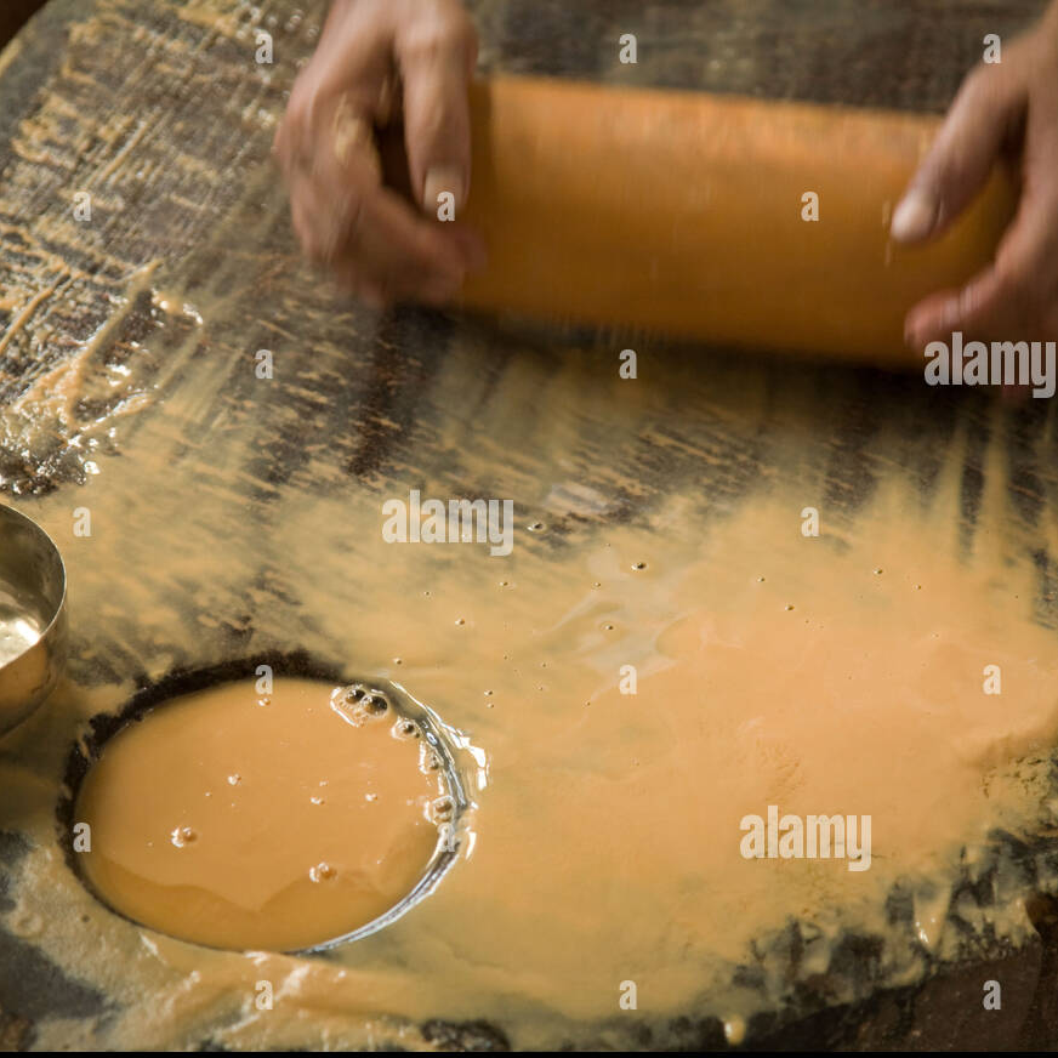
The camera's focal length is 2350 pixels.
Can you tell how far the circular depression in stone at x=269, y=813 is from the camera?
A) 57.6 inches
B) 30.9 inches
B)

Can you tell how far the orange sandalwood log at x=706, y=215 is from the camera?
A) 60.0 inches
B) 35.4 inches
B)

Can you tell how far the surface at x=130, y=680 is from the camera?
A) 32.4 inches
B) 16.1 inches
A)

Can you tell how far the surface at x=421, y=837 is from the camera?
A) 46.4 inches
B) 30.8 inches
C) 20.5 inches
B)

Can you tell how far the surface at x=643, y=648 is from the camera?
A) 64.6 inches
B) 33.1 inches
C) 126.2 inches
B)

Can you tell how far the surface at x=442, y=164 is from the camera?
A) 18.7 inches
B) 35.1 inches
B)

